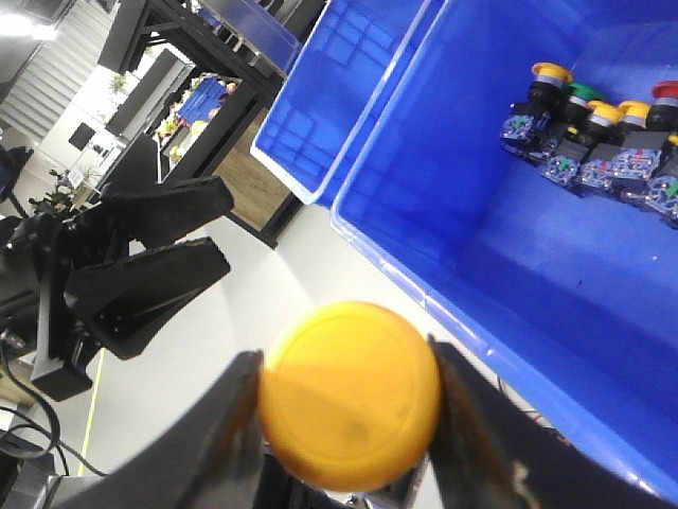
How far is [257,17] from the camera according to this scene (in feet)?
3.125

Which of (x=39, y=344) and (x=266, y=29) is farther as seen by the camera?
(x=266, y=29)

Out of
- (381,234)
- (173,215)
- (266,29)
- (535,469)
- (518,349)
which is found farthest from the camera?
(266,29)

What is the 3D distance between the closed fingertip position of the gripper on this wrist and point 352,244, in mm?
337

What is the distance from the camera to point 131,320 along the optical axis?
0.276 meters

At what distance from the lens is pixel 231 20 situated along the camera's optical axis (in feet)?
3.089

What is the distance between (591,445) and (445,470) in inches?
5.61

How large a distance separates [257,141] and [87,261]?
711 millimetres

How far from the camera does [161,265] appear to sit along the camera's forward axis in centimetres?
26.5

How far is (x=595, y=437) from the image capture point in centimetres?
21.2

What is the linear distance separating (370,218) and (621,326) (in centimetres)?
24.1

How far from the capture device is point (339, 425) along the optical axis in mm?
99

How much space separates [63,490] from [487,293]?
1.376 feet

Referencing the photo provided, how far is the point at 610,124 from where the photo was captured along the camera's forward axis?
1.473 ft

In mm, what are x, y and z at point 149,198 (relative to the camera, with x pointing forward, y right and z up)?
(315, -112, 26)

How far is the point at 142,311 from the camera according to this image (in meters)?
0.277

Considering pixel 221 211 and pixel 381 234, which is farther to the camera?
pixel 381 234

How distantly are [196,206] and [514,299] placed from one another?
314 mm

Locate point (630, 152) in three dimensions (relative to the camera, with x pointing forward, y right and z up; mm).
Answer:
(383, 215, 66)

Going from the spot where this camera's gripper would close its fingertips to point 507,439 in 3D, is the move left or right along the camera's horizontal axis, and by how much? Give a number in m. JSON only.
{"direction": "right", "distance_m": 0.022}

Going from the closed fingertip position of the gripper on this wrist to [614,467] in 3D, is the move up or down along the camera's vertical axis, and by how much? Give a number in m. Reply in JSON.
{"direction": "down", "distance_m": 0.054}

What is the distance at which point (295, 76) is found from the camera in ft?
3.176

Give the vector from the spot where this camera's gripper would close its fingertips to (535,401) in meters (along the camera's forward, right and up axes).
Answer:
(0.126, 0.089, -0.041)

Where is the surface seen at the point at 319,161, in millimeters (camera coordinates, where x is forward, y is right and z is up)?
(1024, -32, 158)

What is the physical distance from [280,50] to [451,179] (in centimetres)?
57.4

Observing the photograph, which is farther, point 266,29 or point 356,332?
point 266,29

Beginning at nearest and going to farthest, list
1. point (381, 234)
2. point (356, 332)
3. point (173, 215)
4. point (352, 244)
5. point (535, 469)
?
point (535, 469), point (356, 332), point (173, 215), point (352, 244), point (381, 234)
